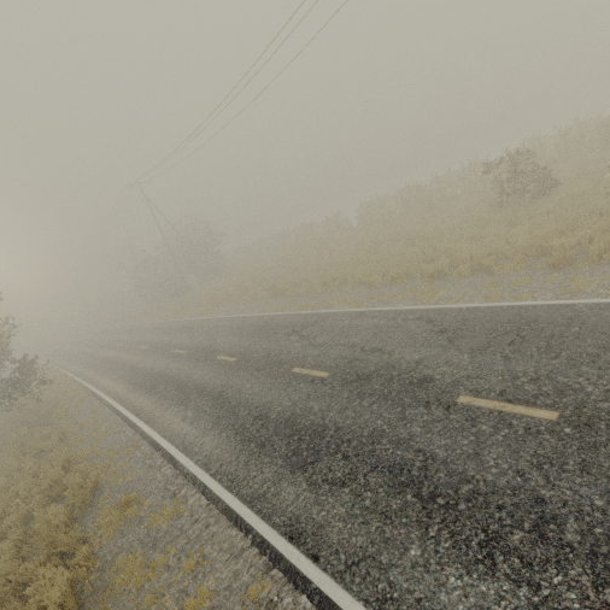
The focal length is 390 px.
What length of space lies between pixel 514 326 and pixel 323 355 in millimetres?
4700

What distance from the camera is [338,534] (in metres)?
5.48

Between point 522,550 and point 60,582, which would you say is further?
point 60,582

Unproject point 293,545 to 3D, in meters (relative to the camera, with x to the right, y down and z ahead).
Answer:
(-0.19, 3.50, 5.64)

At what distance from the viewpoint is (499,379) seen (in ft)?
22.8

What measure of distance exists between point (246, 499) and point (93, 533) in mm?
4005

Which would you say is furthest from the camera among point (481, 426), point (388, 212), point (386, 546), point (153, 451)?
point (388, 212)

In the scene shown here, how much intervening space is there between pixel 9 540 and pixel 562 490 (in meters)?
11.7

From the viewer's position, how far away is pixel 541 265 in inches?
426

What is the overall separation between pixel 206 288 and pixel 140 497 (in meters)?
26.8

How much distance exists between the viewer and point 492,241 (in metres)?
13.4

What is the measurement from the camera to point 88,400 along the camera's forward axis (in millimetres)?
18216

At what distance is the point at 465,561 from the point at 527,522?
2.71 feet

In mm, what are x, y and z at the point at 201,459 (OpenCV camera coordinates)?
(-2396, 3564, 8759)

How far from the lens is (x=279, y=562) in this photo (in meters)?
5.58

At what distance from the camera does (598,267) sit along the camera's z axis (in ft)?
31.4

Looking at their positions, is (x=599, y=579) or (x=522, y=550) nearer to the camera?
(x=599, y=579)

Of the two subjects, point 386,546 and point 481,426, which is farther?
point 481,426

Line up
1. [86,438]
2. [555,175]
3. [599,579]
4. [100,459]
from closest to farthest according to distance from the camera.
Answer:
[599,579] < [100,459] < [86,438] < [555,175]

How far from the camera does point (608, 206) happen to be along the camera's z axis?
40.0 ft

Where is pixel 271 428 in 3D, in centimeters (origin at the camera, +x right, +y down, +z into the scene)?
(-77, 276, 859)

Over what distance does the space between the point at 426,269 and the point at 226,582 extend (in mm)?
10667
